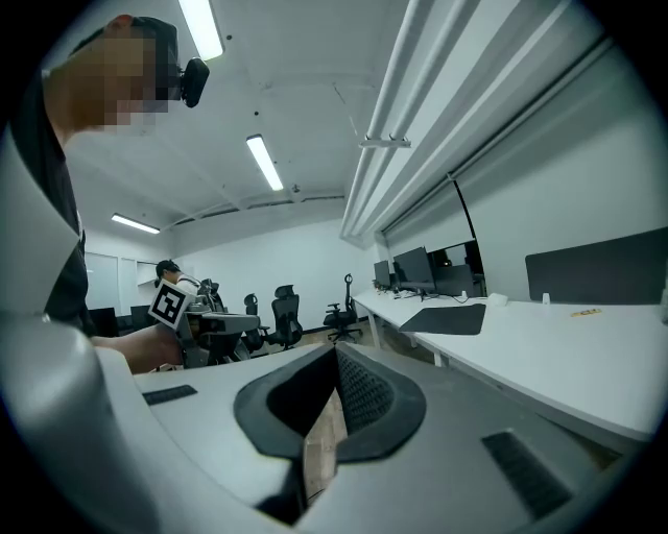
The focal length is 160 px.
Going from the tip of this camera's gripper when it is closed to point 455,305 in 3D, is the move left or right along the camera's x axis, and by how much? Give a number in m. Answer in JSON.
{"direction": "right", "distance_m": 0.847}

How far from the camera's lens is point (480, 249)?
102.7 cm

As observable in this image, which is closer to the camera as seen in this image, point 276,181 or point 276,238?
point 276,181

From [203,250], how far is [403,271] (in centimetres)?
458.2

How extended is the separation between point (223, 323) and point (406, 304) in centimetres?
144.6

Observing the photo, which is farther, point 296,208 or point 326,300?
point 296,208

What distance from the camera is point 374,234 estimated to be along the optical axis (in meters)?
2.922

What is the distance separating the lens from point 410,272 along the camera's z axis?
58.15 inches

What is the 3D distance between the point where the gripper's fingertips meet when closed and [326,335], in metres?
3.308

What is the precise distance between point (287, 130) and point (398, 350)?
138.80 inches

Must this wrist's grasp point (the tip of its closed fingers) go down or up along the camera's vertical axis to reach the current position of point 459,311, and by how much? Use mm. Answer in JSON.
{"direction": "down", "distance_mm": 229}

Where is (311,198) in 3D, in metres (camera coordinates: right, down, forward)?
(-0.617, -1.730, 3.873)

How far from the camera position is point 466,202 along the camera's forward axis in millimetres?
1066

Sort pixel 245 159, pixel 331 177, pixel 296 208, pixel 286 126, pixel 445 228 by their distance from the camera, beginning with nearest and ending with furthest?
pixel 445 228 → pixel 286 126 → pixel 245 159 → pixel 331 177 → pixel 296 208

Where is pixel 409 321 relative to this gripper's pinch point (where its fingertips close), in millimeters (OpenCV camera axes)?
(480, 307, 812)

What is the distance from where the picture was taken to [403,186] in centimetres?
166.6

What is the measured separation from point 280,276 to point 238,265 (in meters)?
1.097

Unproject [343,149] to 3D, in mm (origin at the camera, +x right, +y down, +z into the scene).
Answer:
(154, -2096, 2473)

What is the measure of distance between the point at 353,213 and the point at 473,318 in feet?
7.351

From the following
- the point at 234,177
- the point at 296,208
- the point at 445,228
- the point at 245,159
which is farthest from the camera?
the point at 296,208

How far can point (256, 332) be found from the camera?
7.179 feet

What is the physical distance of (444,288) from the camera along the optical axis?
1208 mm

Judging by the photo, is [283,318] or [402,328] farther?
[283,318]

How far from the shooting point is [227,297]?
3266 mm

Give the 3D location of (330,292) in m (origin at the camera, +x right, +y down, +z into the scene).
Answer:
(-0.112, 0.607, 3.465)

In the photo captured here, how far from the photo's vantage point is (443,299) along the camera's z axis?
1143 millimetres

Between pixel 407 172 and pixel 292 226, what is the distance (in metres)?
2.914
